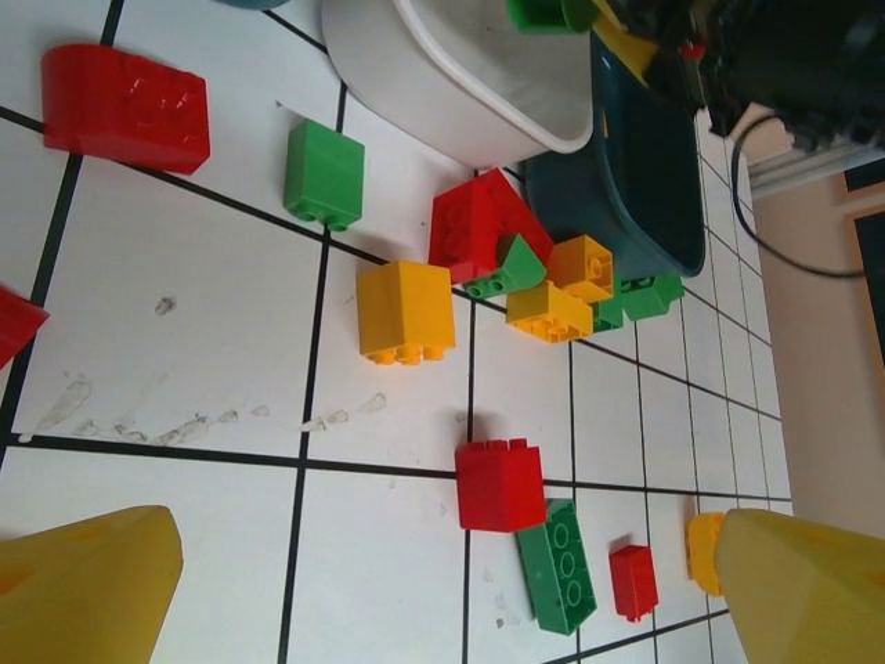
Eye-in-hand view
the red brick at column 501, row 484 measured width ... 4cm
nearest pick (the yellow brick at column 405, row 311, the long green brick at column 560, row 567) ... The yellow brick
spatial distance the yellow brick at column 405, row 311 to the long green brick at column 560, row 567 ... 17cm
